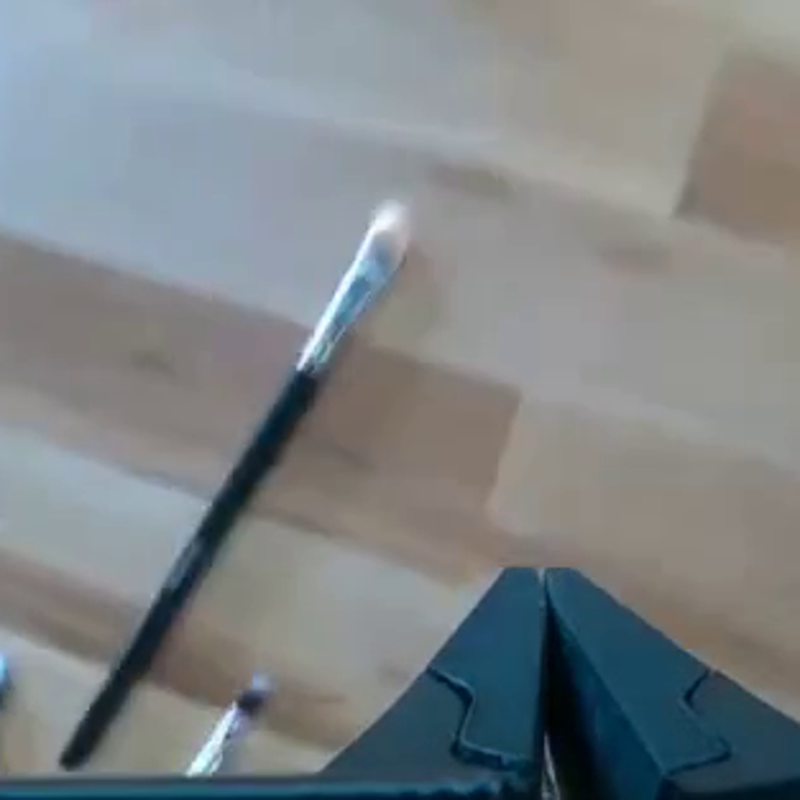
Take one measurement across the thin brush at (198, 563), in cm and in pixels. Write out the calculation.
Actual span ≈ 14.2 cm
Edges: (83, 762), (405, 210)
Span in the image = √((405 - 83)² + (762 - 210)²) = 639 px
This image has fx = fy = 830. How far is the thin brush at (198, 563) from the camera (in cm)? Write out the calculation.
Depth = focal length × actual span / span in the image = 830 × 14.2 / 639 = 18.4 cm
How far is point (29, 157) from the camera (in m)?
0.192
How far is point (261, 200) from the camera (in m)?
0.185
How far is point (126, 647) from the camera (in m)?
0.185
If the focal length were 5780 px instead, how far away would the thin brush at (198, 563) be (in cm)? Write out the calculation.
Depth = focal length × actual span / span in the image = 5780 × 14.2 / 639 = 128.4 cm
